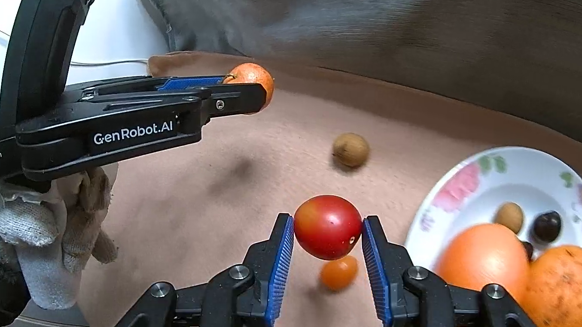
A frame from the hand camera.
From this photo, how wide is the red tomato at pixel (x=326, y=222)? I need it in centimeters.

3.0 centimeters

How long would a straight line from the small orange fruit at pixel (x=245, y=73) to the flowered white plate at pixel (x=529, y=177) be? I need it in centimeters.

22.2 centimeters

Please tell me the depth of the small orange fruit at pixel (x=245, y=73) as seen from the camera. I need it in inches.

6.5 inches

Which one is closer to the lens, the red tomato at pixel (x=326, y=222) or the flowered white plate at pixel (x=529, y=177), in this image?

the red tomato

